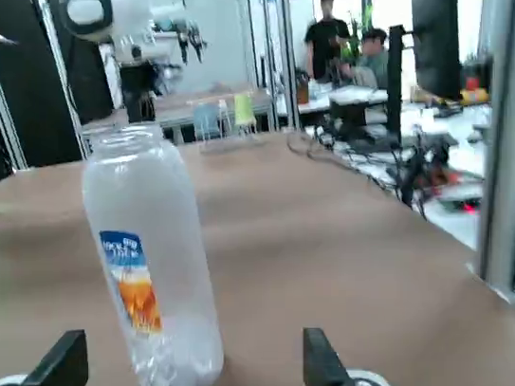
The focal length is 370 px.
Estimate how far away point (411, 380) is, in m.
0.312
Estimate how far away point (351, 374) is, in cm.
10.8
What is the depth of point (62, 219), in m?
0.840
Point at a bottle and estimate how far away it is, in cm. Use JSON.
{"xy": [137, 191], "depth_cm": 26.6}
